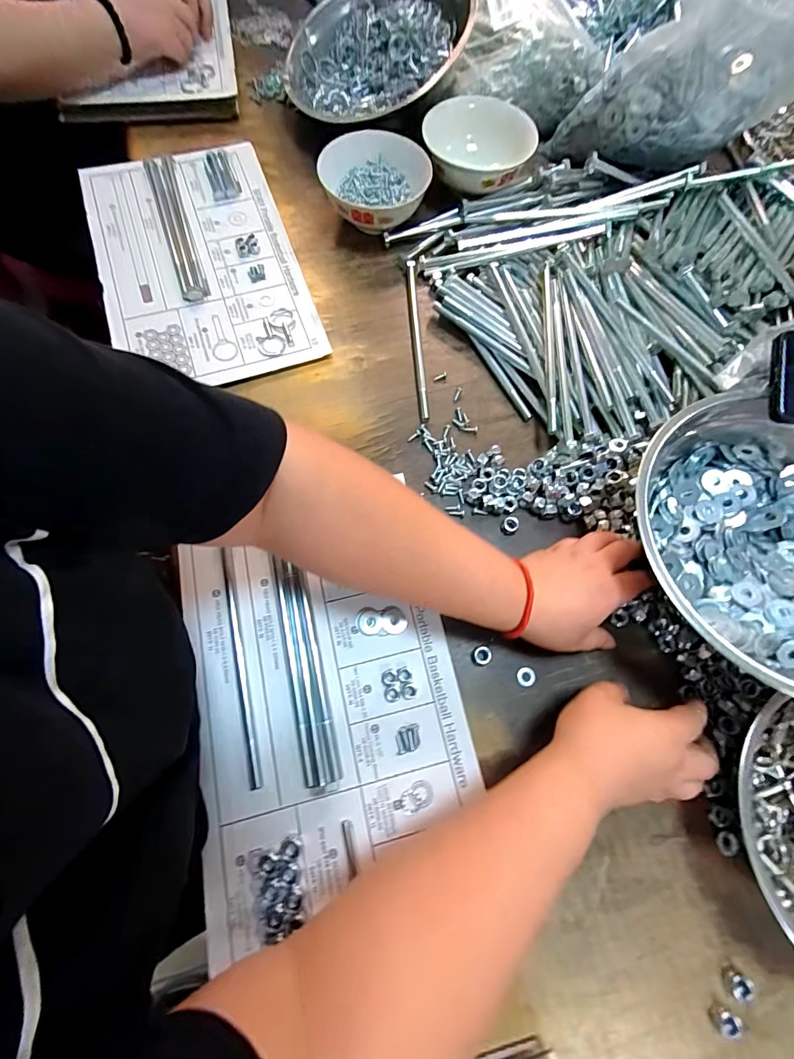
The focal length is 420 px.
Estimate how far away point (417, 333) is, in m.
0.482
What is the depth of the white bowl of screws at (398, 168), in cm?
52.3
